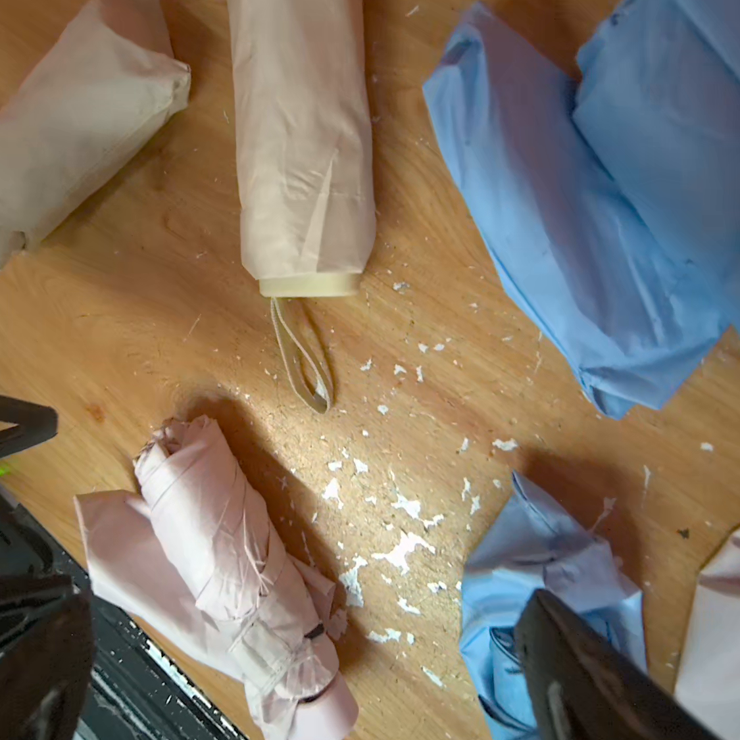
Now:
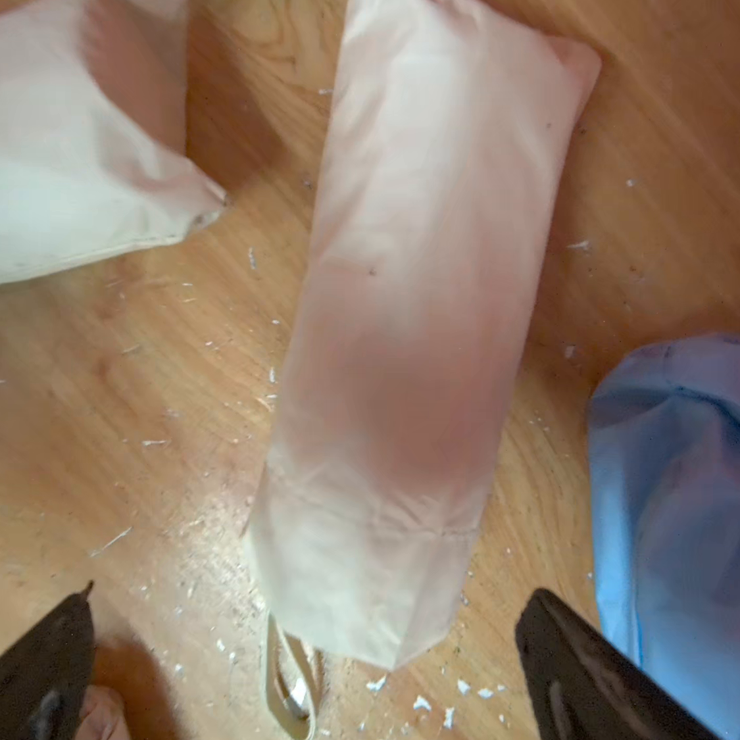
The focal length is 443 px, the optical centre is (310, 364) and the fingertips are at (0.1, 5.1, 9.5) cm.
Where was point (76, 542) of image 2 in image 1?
[174, 335]
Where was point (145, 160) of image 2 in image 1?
[142, 59]
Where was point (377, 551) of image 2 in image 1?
[292, 208]
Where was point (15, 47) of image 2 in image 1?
[76, 32]
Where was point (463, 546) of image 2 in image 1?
[349, 202]
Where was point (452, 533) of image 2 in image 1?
[337, 191]
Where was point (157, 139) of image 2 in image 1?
[146, 47]
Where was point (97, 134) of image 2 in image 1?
[117, 54]
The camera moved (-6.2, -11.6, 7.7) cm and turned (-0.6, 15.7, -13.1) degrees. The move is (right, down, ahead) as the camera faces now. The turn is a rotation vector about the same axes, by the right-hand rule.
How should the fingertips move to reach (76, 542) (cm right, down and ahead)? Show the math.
Match in image 1: (174, 335)
Lens distortion: small
With the camera's turn undone = (174, 335) rotated by (0.6, -15.7, 13.1) degrees = (39, 277)
Disparity in y = 277 - 542 = -265 px
Pixels from centre = 277 - 364 = -87 px
Depth = (focal length × move down - pixels from centre × move ahead) / disparity = (443 × (-11.6) - (-87) × 7.7) / (-265) = (-5138.8 - (-669.9)) / (-265) = -4468.9 / (-265) = 16.9 cm
Right of the camera ≈ -8.9 cm
Down from the camera ≈ 6.4 cm
From the fingertips = (right, down, depth) - fingertips = (-8.9, 6.4, 16.9) - (0.1, 5.1, 9.5) = (-9.0, 1.3, 7.4) cm
Would closing now pinch that exact spot? no
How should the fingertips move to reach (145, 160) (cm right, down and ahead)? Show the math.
Match in image 1: (142, 59)
Lens distortion: small, but non-square pixels can throw off triangulation
Depth ≈ 11.5 cm
Right of the camera ≈ -4.3 cm
Down from the camera ≈ -4.9 cm
From the fingertips = (right, down, depth) - fingertips = (-4.3, -4.9, 11.5) - (0.1, 5.1, 9.5) = (-4.4, -10.0, 2.0) cm
Would closing now pinch that exact spot? no
